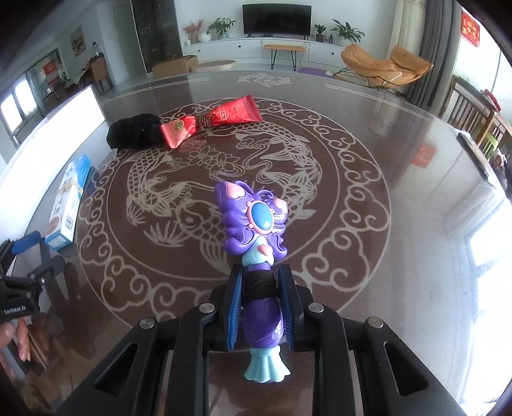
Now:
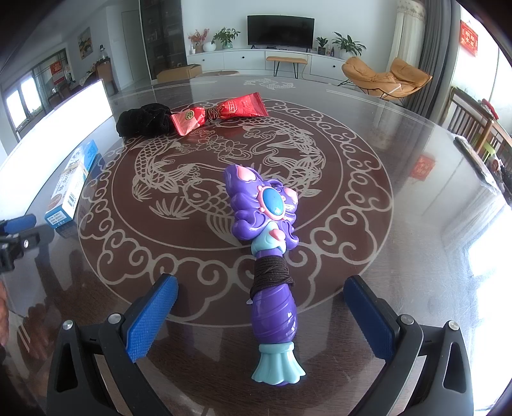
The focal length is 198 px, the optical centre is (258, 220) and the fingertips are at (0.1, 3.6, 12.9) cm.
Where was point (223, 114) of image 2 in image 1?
[214, 122]
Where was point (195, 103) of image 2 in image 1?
[187, 106]
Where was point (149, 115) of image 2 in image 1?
[137, 127]
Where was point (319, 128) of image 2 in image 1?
[316, 133]
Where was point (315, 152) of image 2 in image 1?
[311, 163]
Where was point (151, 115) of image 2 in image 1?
[140, 128]
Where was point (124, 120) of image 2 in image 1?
[114, 133]
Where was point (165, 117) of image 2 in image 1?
[154, 129]
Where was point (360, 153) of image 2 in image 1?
[359, 162]
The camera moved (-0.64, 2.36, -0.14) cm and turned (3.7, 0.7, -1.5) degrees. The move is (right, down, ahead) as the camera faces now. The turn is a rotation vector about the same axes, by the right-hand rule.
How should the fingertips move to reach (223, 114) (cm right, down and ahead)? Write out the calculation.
Same point in image 1: (214, 122)
Lens distortion: too large to triangulate
Depth by eye ≈ 18.1 cm
Right of the camera ≈ -3.7 cm
Down from the camera ≈ -11.0 cm
From the fingertips = (right, down, depth) - fingertips = (-3.7, -11.0, 18.1) - (0.1, 3.6, 12.9) = (-3.8, -14.6, 5.2) cm
Between the fingers? no
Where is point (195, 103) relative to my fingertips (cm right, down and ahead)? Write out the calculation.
Same point in image 1: (187, 106)
Lens distortion: too large to triangulate
Depth by eye ≈ 24.1 cm
Right of the camera ≈ -9.3 cm
Down from the camera ≈ -17.2 cm
From the fingertips = (right, down, depth) - fingertips = (-9.3, -17.2, 24.1) - (0.1, 3.6, 12.9) = (-9.4, -20.8, 11.2) cm
Between the fingers? no
